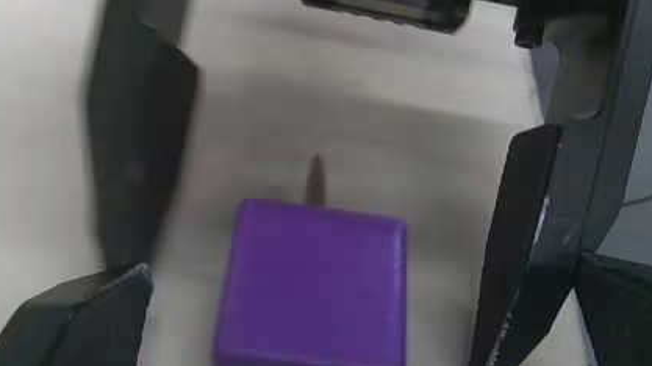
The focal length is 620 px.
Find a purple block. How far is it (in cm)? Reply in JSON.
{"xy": [315, 293], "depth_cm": 9.7}
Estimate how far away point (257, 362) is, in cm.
9.1
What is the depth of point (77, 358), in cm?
7.0
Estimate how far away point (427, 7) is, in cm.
12.6
